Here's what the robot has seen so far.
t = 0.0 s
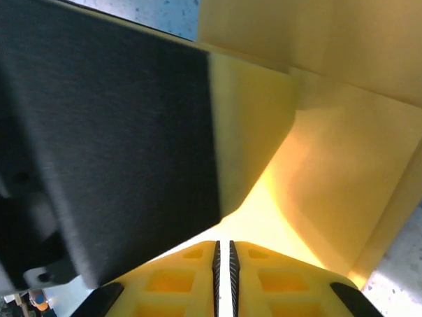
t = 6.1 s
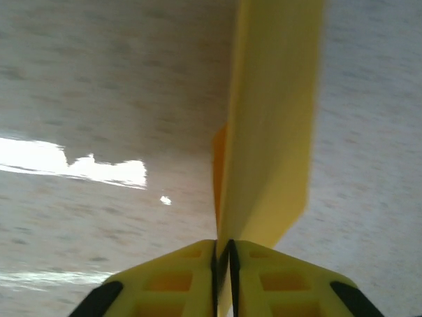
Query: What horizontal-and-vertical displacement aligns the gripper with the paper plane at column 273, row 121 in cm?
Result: To aim the arm at the paper plane at column 273, row 121, jog it 2.4 cm right and 2.6 cm up.
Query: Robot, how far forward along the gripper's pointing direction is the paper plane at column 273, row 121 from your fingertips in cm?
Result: To be level with the paper plane at column 273, row 121, the gripper must still advance 6.0 cm.
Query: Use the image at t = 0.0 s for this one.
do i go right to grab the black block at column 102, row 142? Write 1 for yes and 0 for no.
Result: 0
